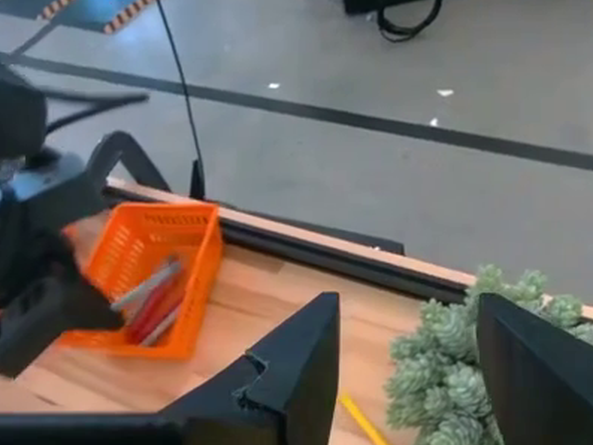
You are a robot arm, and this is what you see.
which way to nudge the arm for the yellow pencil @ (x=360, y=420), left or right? I'm going with left.
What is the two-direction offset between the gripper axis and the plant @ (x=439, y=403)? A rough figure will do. 30 millimeters right and 137 millimeters down in the gripper frame.
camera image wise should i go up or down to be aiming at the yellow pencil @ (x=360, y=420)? Looks like down.
